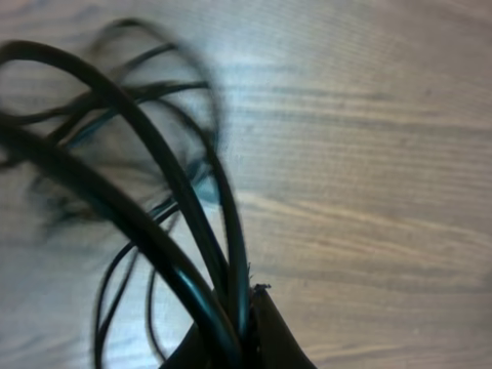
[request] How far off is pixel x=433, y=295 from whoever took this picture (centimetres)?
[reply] About 40.9 cm.
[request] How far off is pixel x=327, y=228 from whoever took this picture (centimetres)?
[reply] About 34.7 cm.
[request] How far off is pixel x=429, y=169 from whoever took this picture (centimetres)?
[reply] About 36.2 cm.
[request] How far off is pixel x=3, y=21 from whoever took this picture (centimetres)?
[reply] About 23.7 cm.
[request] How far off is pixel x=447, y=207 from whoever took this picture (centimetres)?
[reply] About 38.1 cm.
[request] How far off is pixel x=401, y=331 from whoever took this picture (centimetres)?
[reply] About 41.0 cm.
